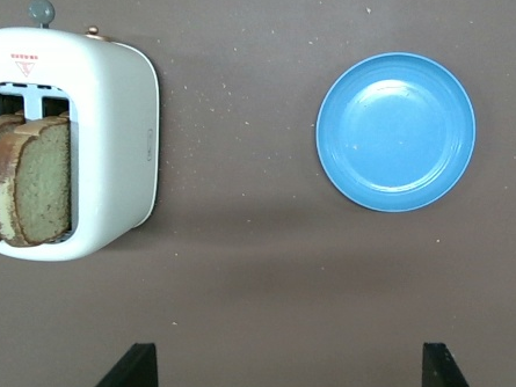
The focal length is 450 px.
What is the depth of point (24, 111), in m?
0.414
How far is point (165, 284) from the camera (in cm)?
61.0
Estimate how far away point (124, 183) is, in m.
0.472
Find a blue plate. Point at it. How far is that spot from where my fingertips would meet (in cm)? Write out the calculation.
Where the fingertips would meet: pixel (292, 352), depth ≈ 16.4 cm
Blue plate: pixel (394, 131), depth ≈ 57.2 cm
Ahead = object depth − fingertip depth = 57.2 − 16.4 = 40.8 cm
Right of the fingertips ≈ 10.5 cm
Down from the fingertips ≈ -12.7 cm
Straight-line distance = √(ahead² + right² + down²) = √(40.8² + 10.5² + (-12.7)²) = 44.0 cm
